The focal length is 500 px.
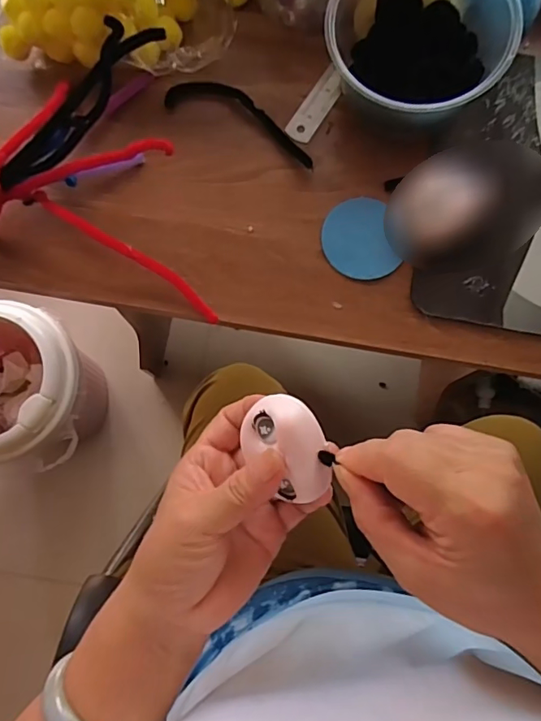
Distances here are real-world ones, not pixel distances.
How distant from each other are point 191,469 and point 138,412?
2.591ft

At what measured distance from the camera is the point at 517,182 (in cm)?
34.3

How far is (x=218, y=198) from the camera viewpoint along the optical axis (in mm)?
349

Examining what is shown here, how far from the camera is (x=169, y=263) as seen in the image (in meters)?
0.332

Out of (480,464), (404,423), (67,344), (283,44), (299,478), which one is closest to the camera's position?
(480,464)

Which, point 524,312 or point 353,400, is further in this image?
point 353,400

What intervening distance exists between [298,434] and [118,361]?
824mm

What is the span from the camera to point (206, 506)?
0.811 ft

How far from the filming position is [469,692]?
230mm

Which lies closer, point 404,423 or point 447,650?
point 447,650

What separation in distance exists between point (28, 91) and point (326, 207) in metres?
0.233

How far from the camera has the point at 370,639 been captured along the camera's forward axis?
29.0 cm

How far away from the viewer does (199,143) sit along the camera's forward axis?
1.170ft

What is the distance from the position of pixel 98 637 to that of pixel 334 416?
854mm

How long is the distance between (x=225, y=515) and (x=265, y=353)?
2.739 ft

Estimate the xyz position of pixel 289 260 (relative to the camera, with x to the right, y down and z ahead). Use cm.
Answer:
(1.3, -6.8, 33.9)

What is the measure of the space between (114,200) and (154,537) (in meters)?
0.224

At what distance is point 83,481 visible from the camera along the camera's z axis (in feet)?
3.329

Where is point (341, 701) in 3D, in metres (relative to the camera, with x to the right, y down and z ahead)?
(0.034, 0.163, 0.239)

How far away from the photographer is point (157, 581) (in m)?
0.251

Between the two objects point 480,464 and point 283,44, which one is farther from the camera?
point 283,44

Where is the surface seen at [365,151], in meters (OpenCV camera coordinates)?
(0.067, -0.148, 0.352)

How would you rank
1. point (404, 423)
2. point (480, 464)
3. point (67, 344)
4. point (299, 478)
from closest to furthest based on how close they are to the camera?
point (480, 464) < point (299, 478) < point (67, 344) < point (404, 423)
